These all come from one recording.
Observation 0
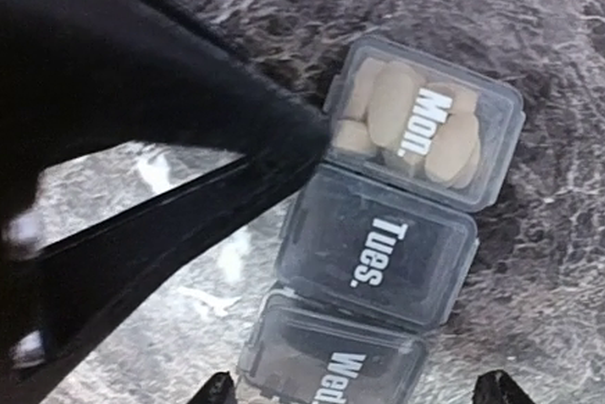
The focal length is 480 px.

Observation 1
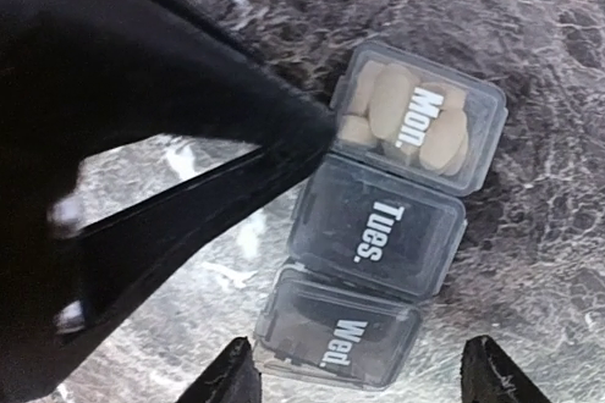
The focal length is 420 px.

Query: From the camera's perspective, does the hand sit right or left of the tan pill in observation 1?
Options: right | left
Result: left
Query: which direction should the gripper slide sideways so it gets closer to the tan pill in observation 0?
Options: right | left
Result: right
